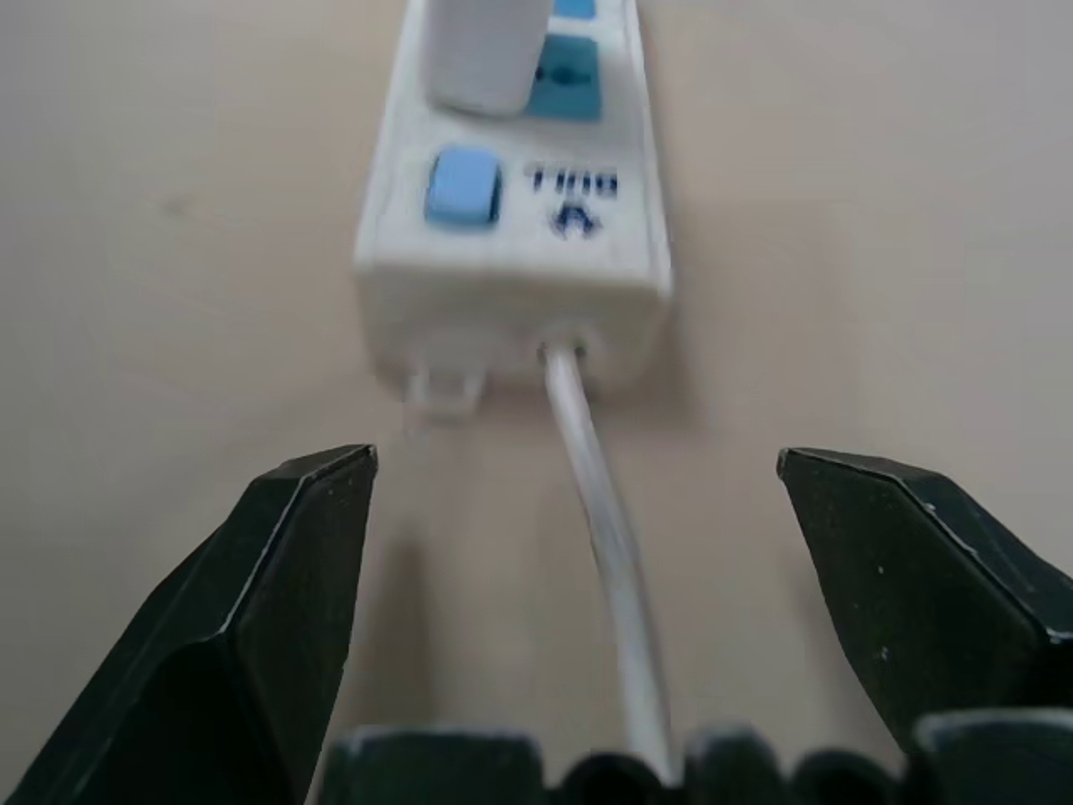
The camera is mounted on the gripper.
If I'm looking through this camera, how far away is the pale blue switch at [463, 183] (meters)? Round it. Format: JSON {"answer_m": 0.12}
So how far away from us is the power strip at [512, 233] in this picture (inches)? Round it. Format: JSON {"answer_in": 5}
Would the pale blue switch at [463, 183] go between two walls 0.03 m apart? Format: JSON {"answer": true}
